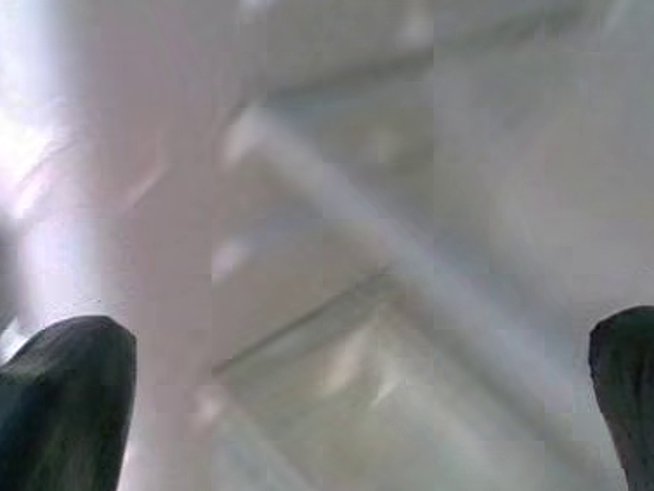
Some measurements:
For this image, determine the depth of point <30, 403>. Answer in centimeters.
About 6.7 centimeters.
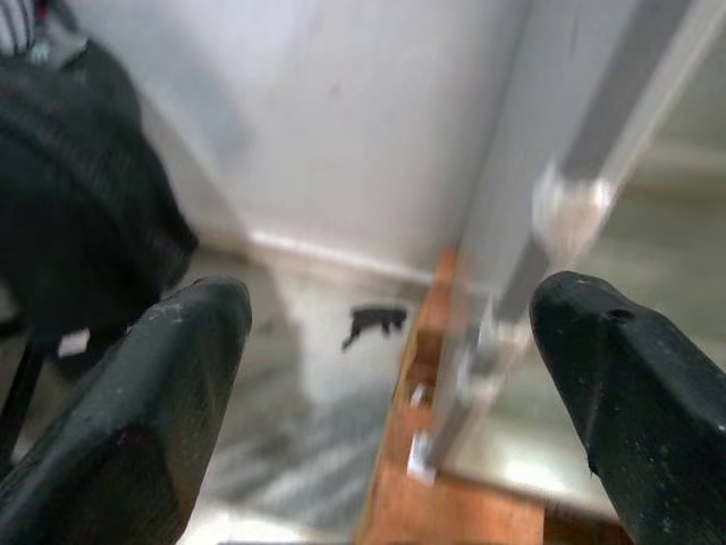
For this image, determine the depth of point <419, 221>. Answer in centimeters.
About 88.7 centimeters.
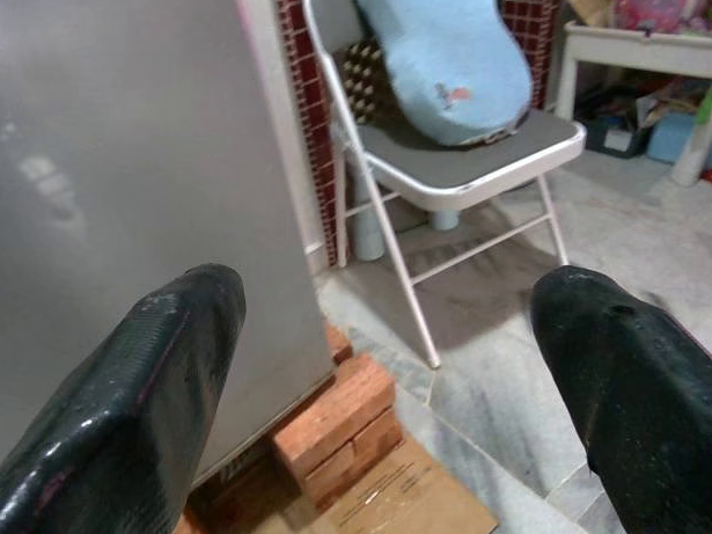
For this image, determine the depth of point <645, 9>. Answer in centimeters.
About 126.0 centimeters.
